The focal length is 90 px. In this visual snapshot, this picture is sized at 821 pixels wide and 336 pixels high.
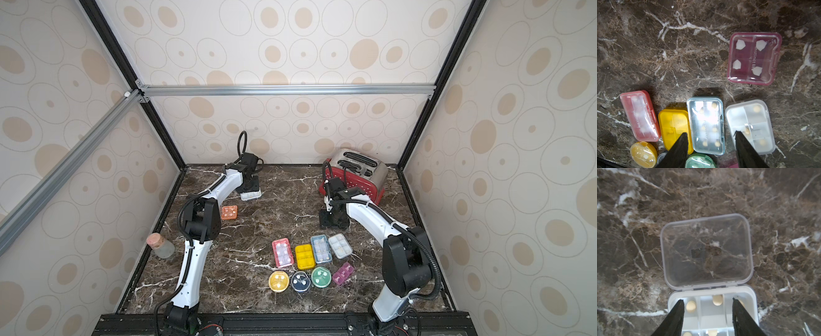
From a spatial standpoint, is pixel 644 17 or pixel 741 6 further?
pixel 644 17

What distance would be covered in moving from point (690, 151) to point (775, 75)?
216mm

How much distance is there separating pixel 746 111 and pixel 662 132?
18.1 centimetres

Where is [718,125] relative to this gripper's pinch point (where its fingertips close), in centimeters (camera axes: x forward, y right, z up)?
(7.7, 1.4, -2.0)

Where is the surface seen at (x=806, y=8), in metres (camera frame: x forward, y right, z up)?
(0.122, 0.132, 0.095)

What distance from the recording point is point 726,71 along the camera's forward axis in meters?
0.167

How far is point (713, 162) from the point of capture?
208 mm

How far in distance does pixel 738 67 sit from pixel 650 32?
17.4 centimetres

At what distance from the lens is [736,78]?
149 mm

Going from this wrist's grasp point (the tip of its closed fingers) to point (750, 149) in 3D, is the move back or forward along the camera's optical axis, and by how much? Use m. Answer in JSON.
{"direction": "back", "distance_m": 0.027}

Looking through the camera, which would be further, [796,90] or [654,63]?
[654,63]

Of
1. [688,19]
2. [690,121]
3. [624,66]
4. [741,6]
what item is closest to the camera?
[741,6]

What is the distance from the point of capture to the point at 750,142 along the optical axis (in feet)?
0.543

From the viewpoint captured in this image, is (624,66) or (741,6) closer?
(741,6)

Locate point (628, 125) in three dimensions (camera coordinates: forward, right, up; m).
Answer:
(0.258, -0.214, -0.104)

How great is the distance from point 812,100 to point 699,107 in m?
0.187

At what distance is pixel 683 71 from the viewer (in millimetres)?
184

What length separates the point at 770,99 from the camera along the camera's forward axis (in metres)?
0.161

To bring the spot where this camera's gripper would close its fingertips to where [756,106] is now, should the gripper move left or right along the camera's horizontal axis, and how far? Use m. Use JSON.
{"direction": "right", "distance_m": 0.075}

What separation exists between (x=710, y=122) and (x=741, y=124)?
54 millimetres

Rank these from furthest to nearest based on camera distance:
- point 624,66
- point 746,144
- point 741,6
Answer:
point 624,66 → point 741,6 → point 746,144

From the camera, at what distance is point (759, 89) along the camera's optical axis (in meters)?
0.162

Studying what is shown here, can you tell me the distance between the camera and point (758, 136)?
0.160 meters

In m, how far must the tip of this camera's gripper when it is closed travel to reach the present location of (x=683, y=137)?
0.029

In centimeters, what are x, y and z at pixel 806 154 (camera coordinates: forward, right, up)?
(17.0, 18.2, -12.2)

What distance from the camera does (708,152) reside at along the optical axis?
193 mm

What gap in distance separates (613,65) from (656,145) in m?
0.209
